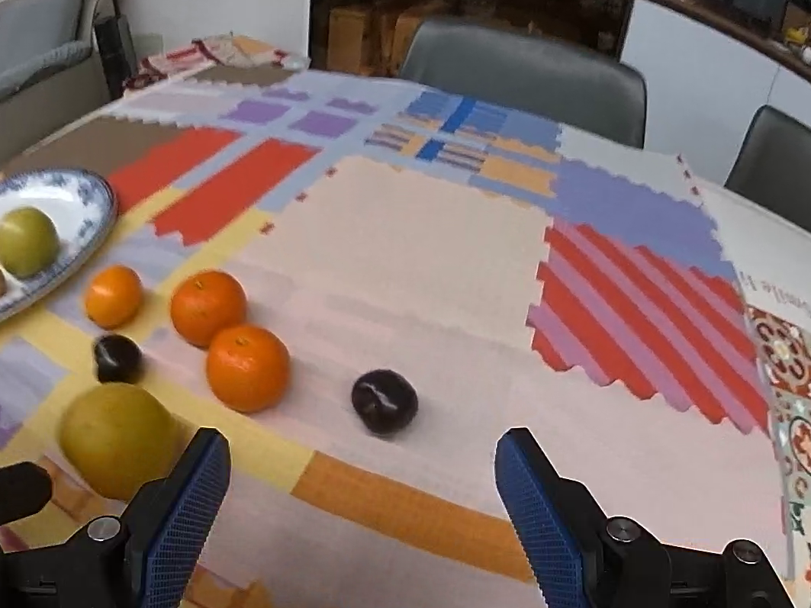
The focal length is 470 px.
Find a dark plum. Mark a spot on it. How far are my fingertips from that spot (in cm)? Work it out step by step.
Where the fingertips would meet: at (367, 437), depth ≈ 12.9 cm
Dark plum: at (384, 402), depth ≈ 19.8 cm
Forward = object depth - fingertip depth = 19.8 - 12.9 = 6.9 cm
Right of the fingertips ≈ 0.8 cm
Down from the fingertips ≈ 0.4 cm
Total distance = √(forward² + right² + down²) = √(6.9² + 0.8² + 0.4²) = 7.0 cm
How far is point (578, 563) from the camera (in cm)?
6.7
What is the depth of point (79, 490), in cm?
17.3
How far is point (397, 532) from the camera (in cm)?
17.7
